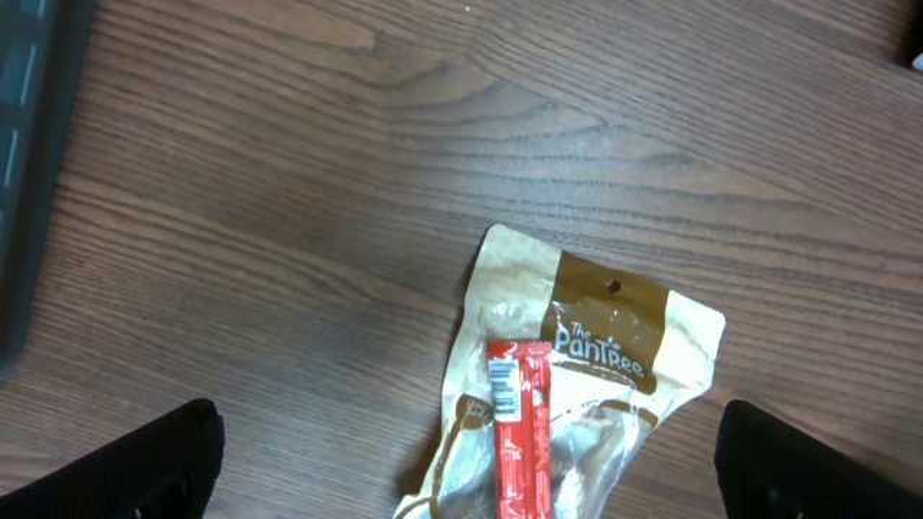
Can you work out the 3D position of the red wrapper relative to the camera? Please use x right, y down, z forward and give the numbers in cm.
(2.8, 5.1, 24.4)
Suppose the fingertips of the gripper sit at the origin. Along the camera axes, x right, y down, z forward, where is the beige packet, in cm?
(9.4, 0.6, 16.3)
